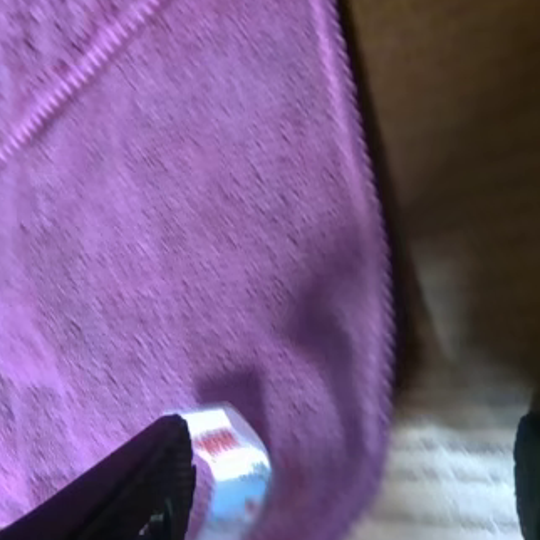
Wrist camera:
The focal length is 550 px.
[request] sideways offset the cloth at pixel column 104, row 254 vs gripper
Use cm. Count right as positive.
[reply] -6.3
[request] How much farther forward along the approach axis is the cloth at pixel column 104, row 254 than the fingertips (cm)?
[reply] 5.5
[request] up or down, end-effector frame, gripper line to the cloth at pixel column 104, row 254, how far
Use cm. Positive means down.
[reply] -1.4
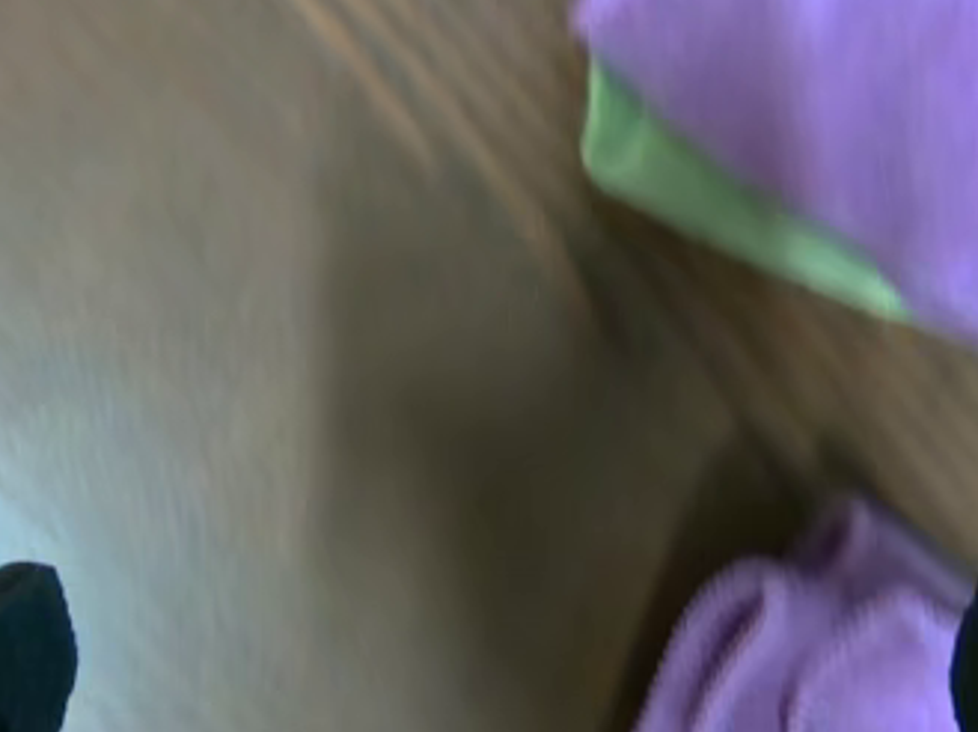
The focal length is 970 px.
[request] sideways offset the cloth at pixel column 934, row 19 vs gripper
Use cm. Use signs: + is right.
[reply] 11.1
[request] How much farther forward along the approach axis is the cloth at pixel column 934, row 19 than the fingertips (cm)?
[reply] 18.1
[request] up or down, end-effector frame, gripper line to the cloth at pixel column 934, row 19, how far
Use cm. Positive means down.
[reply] -2.2
